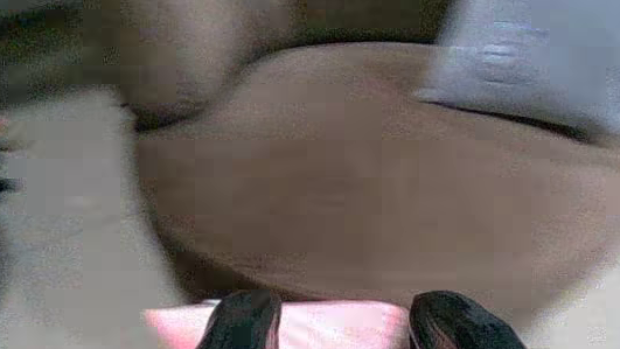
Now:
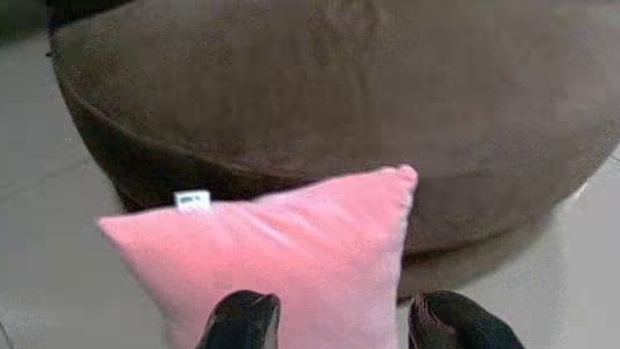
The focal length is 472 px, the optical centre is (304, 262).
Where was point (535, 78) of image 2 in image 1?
[517, 223]
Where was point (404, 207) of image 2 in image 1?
[389, 329]
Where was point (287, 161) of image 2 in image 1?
[301, 277]
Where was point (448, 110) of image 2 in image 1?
[438, 246]
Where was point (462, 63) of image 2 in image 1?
[456, 206]
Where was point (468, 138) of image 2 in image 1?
[452, 271]
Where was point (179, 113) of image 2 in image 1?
[220, 226]
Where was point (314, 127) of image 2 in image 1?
[326, 252]
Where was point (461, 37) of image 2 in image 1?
[458, 181]
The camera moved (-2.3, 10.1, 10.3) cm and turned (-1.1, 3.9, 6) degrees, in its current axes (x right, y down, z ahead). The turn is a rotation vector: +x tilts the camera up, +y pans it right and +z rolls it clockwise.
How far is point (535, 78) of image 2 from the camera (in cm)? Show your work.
Match in image 1: (517, 223)
Lens distortion: small
Corrected for the turn = (517, 223) rotated by (1.1, -3.9, -6) degrees = (474, 195)
Shift in y = 195 - 78 = 117 px
Pixels from centre = 195 - 262 = -67 px
Depth = (focal length * move down - pixels from centre * move ahead) / shift = (472 * 10.1 - (-67) * 10.3) / 117 = (4767.2 - (-690.1)) / 117 = 5457.3 / 117 = 46.6 cm
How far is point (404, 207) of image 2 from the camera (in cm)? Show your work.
Match in image 1: (389, 329)
Lens distortion: small
Corrected for the turn = (389, 329) rotated by (1.1, -3.9, -6) degrees = (362, 312)
Shift in y = 312 - 207 = 105 px
Pixels from centre = 312 - 262 = 50 px
Depth = (focal length * move down - pixels from centre * move ahead) / shift = (472 * 10.1 - 50 * 10.3) / 105 = (4767.2 - 515) / 105 = 4252.2 / 105 = 40.5 cm
